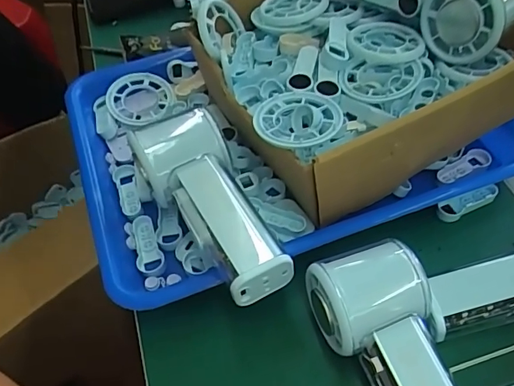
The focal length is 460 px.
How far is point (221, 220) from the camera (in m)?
0.28
